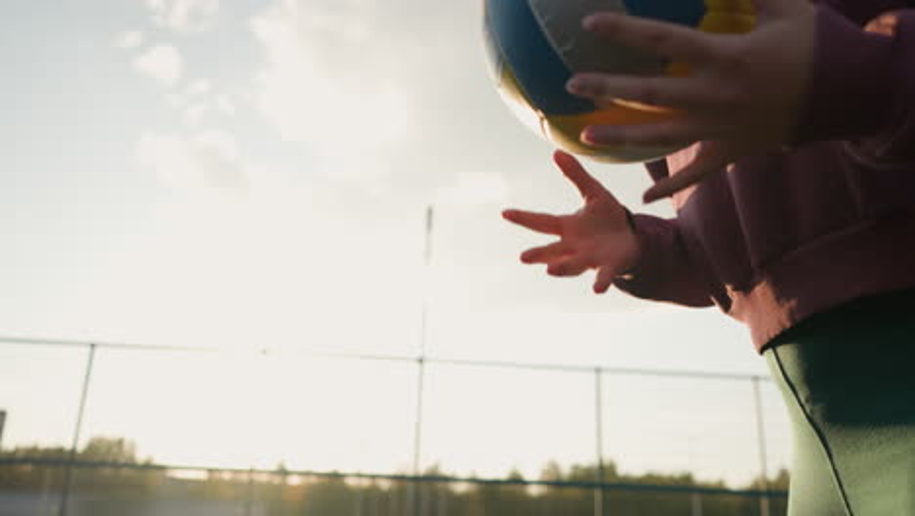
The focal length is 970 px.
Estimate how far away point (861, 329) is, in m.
0.761
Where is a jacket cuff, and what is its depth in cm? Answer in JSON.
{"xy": [648, 247], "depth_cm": 95.3}
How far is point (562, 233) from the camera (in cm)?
95.4
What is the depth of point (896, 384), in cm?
73.8
